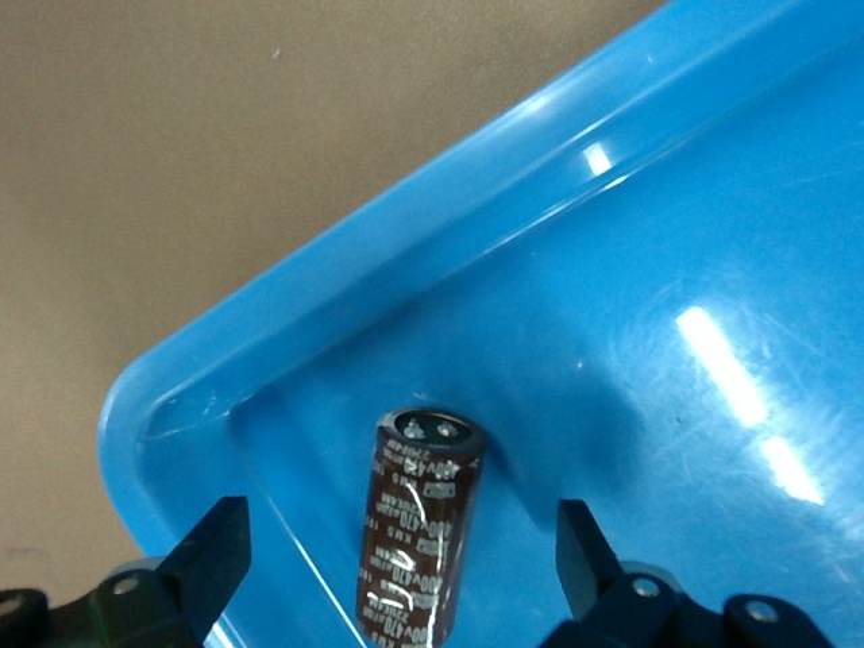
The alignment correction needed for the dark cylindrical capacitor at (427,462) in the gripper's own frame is 0.8 cm to the right and 3.3 cm up.
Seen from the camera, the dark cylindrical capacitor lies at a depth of 12.9 cm.
